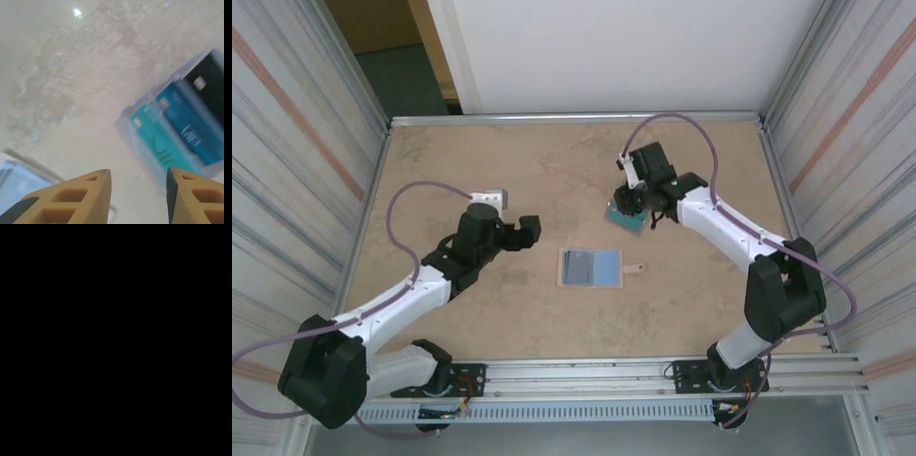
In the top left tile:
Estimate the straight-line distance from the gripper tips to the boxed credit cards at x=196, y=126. 10.0 centimetres
